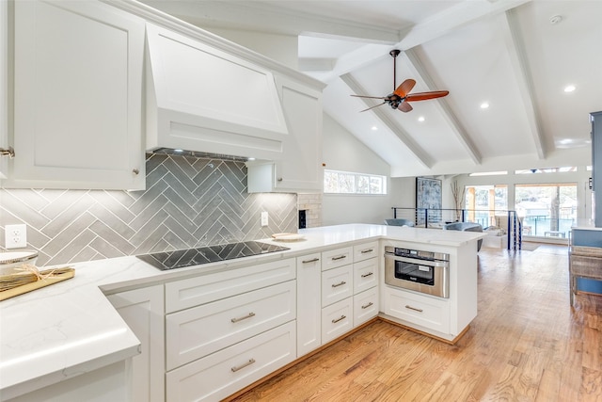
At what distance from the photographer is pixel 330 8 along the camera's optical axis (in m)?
2.93

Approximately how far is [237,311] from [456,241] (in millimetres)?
1906

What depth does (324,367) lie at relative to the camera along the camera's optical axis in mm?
2168

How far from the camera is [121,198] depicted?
1848 millimetres

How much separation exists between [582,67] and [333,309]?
16.8ft

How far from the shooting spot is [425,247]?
8.48 ft

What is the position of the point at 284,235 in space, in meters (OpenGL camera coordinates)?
(-0.15, -0.31, -2.57)

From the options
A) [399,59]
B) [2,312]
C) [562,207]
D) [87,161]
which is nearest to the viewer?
[2,312]

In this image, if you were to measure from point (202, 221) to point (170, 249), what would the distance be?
0.31 m

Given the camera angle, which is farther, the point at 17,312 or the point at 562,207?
the point at 562,207

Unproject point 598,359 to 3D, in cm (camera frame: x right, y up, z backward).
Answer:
(236, -125, -228)

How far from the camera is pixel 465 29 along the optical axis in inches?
155

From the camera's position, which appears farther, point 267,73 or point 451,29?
point 451,29

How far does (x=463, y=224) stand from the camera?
621 cm

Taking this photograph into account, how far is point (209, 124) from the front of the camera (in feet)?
5.78

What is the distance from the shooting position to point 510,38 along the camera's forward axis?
3.81 meters

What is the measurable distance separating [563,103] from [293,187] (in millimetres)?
5653

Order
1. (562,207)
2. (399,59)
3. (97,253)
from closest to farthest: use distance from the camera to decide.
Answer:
(97,253)
(399,59)
(562,207)

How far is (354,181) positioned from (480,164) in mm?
3377

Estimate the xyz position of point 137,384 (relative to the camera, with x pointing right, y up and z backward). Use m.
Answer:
(-0.79, -0.89, -1.39)

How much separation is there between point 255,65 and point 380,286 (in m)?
2.34

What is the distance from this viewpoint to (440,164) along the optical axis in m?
8.27

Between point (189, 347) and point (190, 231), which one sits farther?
point (190, 231)
